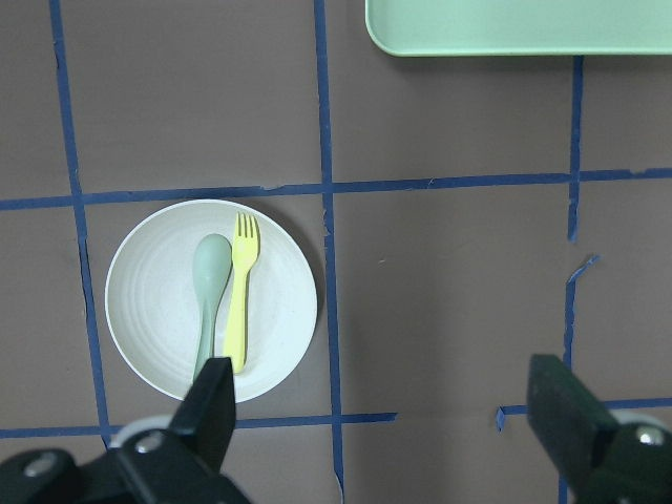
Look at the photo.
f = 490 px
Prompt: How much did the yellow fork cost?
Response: I can't tell its price from the photo.

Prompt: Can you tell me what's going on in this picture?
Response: A gripper's dark fingers hover over a grey surface marked with a grid of blue tape, where a white plate holds a green spoon and a yellow fork, with part of a pale green tray at the top.

Prompt: Camera distance of pixel (90, 300)? Reply in plain English.
Response: The range from the camera to pixel (90, 300) is 19.1 inches.

Prompt: Need the farther of pixel (580, 390) and the plate seen at (147, 314) from the camera. Reply in plain English.
Response: From the camera's viewpoint, the farther of pixel (580, 390) and the plate seen at (147, 314) is the plate seen at (147, 314).

